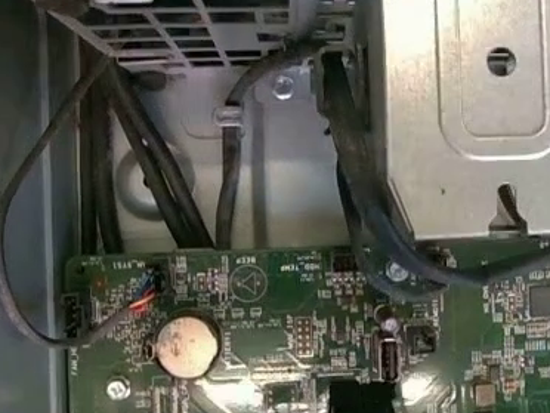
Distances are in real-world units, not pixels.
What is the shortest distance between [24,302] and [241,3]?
0.347 ft

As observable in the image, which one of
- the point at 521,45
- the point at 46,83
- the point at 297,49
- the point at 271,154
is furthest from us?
the point at 271,154

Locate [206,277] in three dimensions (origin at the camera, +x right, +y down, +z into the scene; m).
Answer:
(-0.023, 0.024, 0.201)

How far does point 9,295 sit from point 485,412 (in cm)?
15.5

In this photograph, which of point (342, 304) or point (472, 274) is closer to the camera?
point (472, 274)

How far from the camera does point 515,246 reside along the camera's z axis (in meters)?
0.20

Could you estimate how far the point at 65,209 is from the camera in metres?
0.20

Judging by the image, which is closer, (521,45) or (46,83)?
(521,45)

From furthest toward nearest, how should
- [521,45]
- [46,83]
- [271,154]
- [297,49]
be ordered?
[271,154] → [46,83] → [297,49] → [521,45]

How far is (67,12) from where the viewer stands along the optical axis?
13.3cm

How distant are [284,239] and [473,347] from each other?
7.6cm

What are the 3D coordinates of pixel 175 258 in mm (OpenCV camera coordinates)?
(-33, 17, 201)

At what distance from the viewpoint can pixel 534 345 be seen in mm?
199

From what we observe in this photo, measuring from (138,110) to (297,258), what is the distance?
0.07 m

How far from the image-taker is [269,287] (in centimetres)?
20.0

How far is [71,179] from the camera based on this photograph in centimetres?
20.9

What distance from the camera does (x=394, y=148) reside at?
0.382 feet

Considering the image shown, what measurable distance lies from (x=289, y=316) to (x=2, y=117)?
0.347 ft

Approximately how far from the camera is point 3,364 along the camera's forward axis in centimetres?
16.4

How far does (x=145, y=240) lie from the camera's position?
21.8 cm

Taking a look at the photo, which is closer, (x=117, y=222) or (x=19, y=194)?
(x=19, y=194)

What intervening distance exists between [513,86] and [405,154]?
0.03 m

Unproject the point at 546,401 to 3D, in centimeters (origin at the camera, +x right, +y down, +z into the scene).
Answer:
(9.5, 6.8, 19.9)
